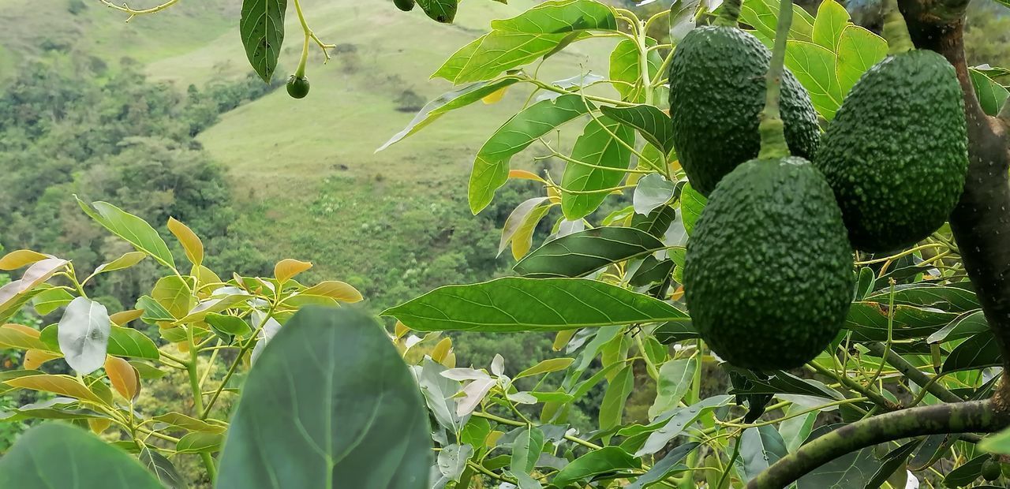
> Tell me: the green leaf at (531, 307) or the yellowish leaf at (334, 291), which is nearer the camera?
The green leaf.
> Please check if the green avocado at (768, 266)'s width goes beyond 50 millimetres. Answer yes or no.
Yes.
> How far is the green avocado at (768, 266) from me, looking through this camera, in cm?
About 38.4 centimetres.
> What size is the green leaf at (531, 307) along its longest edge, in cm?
About 14.6 centimetres.
